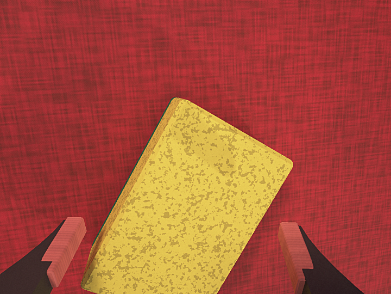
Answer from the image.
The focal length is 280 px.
Given the spot at (305,67) and the sponge seen at (185,207), return the one farther from the camera. Return JSON. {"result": "spot at (305,67)"}
Work out how far the spot at (116,42) is from the camera's viewpoint. Report lengths in inches. Return JSON. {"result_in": 5.7}
Compute the norm of the vector from the sponge seen at (185,207) to the spot at (305,67). Report lengths in inches. Return JSON. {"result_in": 4.4}
I want to know how far the spot at (131,176) is from the camera. Report lengths in inches. Return JSON. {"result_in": 5.8}
